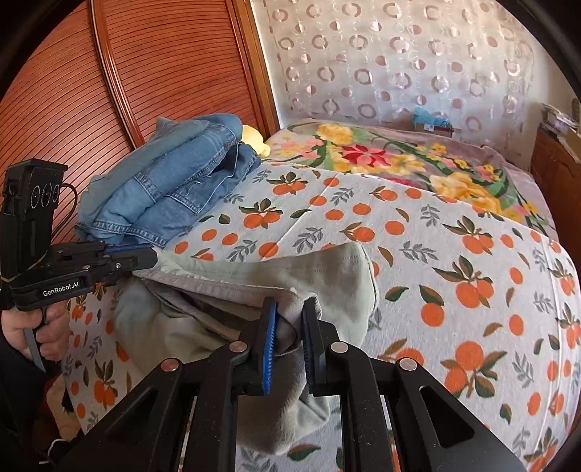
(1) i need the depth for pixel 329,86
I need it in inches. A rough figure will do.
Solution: Approx. 60in
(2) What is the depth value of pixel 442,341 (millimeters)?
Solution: Approx. 126mm
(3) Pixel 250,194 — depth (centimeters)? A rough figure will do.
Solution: Approx. 30cm
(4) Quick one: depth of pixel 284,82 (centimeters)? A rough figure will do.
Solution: Approx. 167cm
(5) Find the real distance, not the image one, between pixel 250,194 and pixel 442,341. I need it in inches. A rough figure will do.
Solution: Approx. 11in
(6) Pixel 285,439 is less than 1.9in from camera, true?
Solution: Nope
